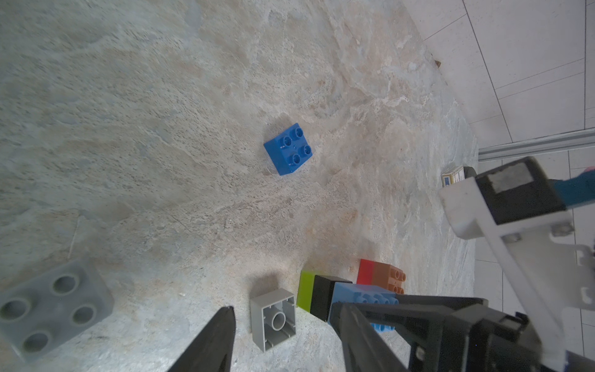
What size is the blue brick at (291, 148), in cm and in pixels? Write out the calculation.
Real size ≈ 3.6 cm
Opposite edges: (272, 161), (306, 140)
Size in the image = √((306 - 272)² + (161 - 140)²) = 40 px
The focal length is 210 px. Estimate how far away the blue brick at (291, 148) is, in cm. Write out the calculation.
Depth = focal length × real size / size in the image = 210 × 3.6 / 40 = 18.9 cm
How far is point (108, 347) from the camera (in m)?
0.115
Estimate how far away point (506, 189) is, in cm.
12.6
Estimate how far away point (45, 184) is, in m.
0.104
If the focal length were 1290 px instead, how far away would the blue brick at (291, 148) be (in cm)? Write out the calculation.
Depth = focal length × real size / size in the image = 1290 × 3.6 / 40 = 116.1 cm
